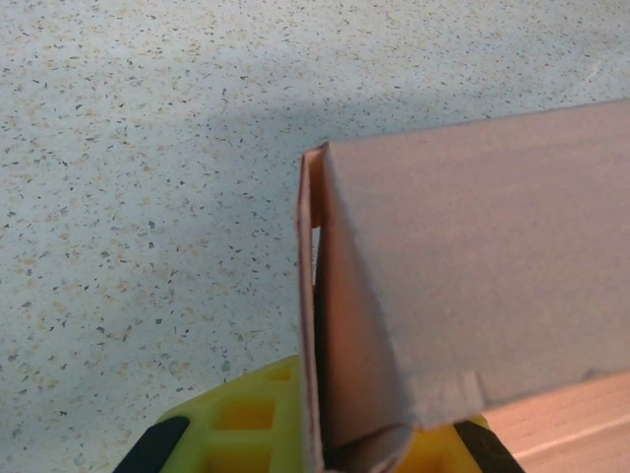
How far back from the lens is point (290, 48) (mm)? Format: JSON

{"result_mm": 277}

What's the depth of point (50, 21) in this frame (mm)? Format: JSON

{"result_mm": 249}

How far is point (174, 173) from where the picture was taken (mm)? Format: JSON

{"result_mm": 218}

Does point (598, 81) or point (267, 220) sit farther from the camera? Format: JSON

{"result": "point (598, 81)"}

